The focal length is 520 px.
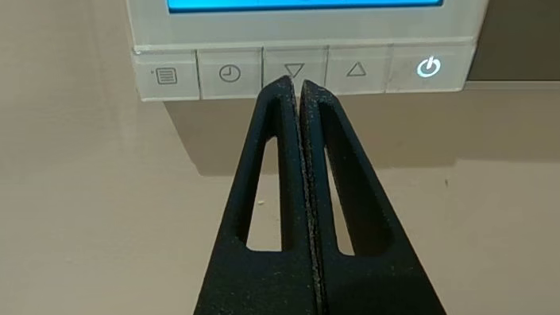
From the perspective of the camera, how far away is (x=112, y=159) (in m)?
0.17

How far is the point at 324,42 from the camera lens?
12.6 centimetres

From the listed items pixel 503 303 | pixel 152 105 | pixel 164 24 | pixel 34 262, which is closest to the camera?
pixel 164 24

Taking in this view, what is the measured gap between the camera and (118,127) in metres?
0.16

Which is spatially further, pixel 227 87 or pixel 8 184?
pixel 8 184

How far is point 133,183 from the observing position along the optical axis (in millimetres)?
177

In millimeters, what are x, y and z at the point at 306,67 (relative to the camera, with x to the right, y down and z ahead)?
(6, -23, 130)

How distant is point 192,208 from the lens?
0.19 meters

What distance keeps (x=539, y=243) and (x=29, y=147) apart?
0.20 meters

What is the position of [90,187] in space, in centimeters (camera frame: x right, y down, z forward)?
(-6.6, 1.0, 17.7)

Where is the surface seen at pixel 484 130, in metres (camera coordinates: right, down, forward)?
(0.067, -0.009, 0.174)

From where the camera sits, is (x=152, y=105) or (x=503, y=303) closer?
(x=152, y=105)

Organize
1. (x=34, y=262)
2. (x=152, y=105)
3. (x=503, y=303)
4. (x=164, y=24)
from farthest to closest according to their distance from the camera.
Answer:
1. (x=503, y=303)
2. (x=34, y=262)
3. (x=152, y=105)
4. (x=164, y=24)

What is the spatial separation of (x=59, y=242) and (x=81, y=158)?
0.04m

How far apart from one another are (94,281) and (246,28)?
0.14 meters

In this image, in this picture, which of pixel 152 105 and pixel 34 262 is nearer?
pixel 152 105

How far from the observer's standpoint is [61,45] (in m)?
0.14

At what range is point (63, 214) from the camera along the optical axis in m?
0.18

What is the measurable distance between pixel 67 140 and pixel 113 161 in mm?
16

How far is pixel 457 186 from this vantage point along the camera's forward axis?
0.19 metres

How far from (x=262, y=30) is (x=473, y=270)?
0.512 feet

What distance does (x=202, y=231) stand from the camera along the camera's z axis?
0.20 meters

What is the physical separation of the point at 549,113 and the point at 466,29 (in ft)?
0.21
